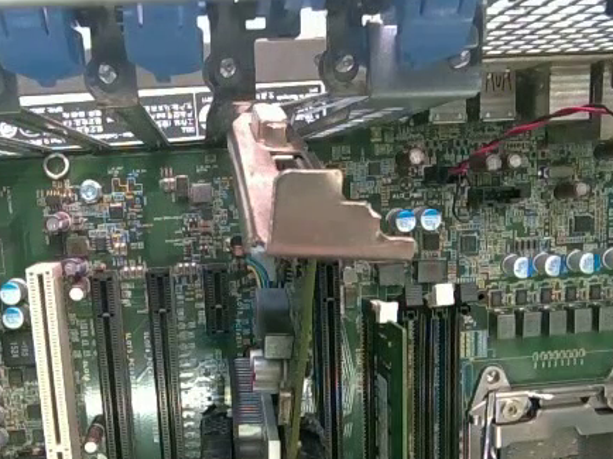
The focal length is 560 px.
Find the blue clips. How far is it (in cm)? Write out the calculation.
Location: (163, 36)
Opposite edges: (124, 43), (202, 40)
Apparent span = √((202 - 124)² + (43 - 40)²) = 78 px
True span ≈ 1.2 cm
Depth = focal length · true span / apparent span = 560 · 1.2 / 78 = 8.6 cm
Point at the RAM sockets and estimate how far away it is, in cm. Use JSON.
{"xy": [417, 366], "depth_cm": 21.6}
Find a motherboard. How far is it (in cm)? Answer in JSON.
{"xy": [163, 212], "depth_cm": 20.5}
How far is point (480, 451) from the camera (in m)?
0.223
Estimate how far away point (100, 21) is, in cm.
8.3
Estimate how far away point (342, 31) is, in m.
0.093
